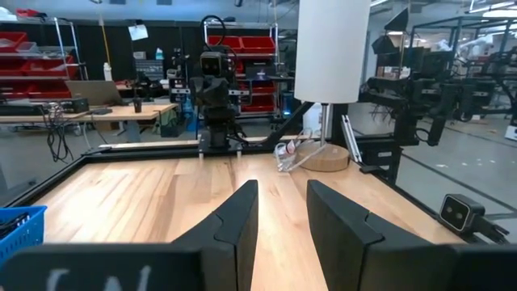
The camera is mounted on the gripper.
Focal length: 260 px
[request] How would the gripper need to translate, in its own coordinates, for its tips to touch the blue basket seen at (x=26, y=237), in cm? Count left and down and forward as positive.
[reply] 32.1, 17.2, 18.4
